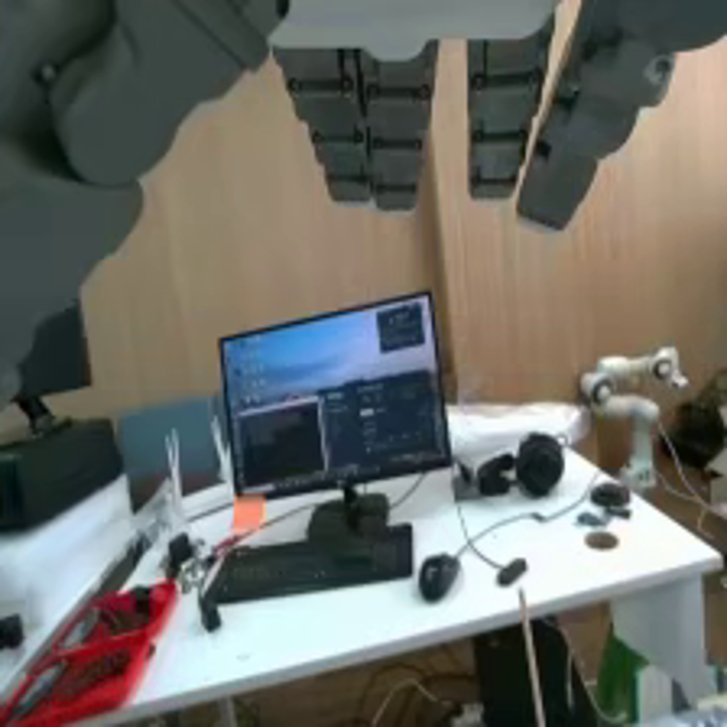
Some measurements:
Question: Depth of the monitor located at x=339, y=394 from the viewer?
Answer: 1.100 meters

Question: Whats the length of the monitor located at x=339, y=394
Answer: 0.534 meters

